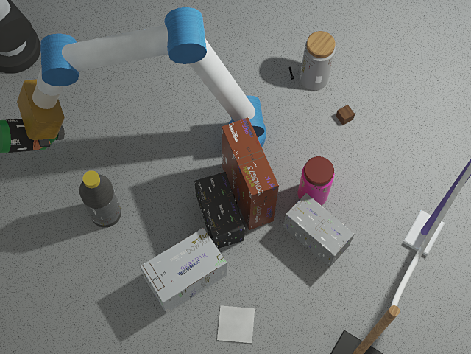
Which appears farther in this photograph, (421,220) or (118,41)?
(421,220)

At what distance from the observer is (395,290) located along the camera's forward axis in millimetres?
1538

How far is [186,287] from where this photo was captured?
144.8 cm

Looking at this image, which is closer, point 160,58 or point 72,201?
point 72,201

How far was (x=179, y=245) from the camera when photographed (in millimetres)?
1479

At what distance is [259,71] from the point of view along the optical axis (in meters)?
1.729

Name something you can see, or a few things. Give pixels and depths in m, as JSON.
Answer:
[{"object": "jar", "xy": [317, 60], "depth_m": 1.592}, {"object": "bottle", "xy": [100, 199], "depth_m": 1.459}]

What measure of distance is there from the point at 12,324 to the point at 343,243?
0.660 m

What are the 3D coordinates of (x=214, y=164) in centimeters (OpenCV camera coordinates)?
(-4.4, -2.7, 164.1)

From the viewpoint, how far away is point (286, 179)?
1628mm

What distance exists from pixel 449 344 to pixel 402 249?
20.5 centimetres

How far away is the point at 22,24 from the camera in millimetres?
1613

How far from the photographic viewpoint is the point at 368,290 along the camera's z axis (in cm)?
153.8

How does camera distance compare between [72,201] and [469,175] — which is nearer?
[469,175]

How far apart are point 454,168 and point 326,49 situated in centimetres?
37.3

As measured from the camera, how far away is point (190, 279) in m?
1.454

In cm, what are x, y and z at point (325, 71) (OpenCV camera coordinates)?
(19.1, -22.2, 164.1)

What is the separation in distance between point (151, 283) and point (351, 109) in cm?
57.3
